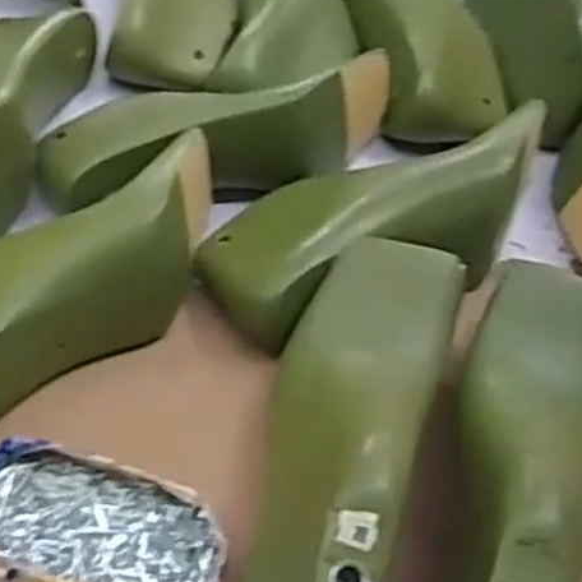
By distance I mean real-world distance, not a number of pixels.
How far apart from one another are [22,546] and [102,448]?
7.7cm

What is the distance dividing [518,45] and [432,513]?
1.212ft

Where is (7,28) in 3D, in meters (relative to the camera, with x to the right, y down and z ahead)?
(-0.190, -0.176, 0.607)

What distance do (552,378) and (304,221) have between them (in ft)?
0.517

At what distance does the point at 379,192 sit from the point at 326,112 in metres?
0.065

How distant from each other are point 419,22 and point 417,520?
1.159 feet

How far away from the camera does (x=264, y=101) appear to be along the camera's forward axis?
0.558 metres

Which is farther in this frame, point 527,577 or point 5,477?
point 5,477

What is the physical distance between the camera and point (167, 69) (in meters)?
0.619

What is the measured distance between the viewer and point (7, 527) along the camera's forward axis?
1.422 ft

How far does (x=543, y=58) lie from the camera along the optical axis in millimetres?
660

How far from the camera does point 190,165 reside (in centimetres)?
52.2

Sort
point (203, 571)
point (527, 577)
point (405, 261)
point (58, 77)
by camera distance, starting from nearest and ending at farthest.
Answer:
point (527, 577), point (203, 571), point (405, 261), point (58, 77)

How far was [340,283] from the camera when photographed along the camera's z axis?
0.501 metres

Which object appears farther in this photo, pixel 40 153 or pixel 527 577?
pixel 40 153

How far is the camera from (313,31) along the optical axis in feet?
2.106

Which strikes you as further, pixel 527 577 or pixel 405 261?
pixel 405 261

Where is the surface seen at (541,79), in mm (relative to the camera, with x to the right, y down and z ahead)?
(162, -139, 659)

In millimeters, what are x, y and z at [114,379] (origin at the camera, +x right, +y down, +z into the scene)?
(-99, 49, 508)

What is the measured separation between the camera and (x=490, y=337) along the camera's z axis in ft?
1.664

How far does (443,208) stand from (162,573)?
263 millimetres

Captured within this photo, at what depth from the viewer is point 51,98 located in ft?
1.986

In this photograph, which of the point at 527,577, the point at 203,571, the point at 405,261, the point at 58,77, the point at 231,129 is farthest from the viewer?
the point at 58,77
